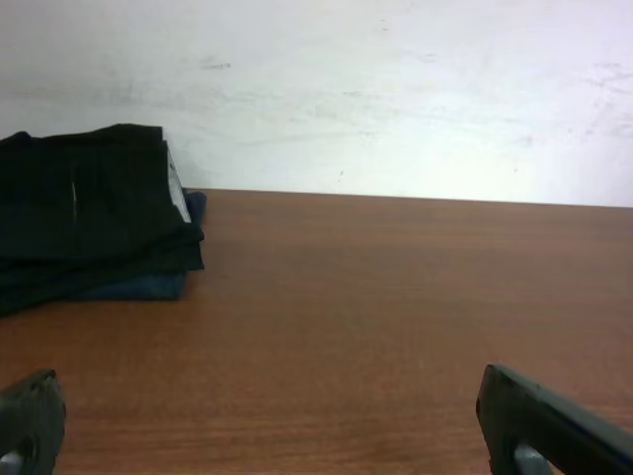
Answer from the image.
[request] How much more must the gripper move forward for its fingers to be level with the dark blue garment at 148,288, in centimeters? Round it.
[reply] Something like 25 cm.
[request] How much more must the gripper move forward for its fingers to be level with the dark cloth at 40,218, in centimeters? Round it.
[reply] Something like 28 cm.
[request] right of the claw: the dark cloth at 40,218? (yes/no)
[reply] no
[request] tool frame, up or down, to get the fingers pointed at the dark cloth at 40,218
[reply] To aim directly at the dark cloth at 40,218, the end effector must shift, in its own frame, down.
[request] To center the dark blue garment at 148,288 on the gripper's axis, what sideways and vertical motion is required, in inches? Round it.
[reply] It's 4 in left and 5 in down in the gripper's frame.
